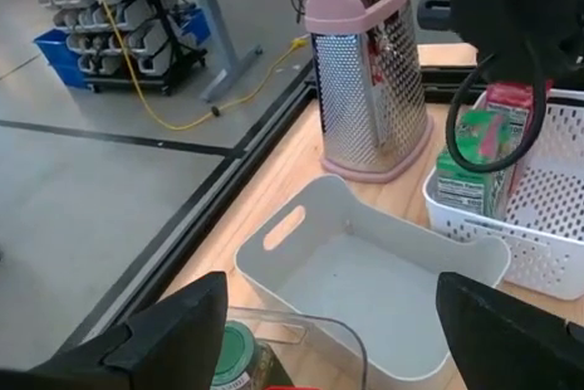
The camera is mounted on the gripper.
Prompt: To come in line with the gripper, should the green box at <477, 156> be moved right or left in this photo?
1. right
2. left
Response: 2

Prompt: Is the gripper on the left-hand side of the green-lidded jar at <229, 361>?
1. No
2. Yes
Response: 1

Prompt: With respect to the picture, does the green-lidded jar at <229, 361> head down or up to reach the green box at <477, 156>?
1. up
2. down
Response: 1

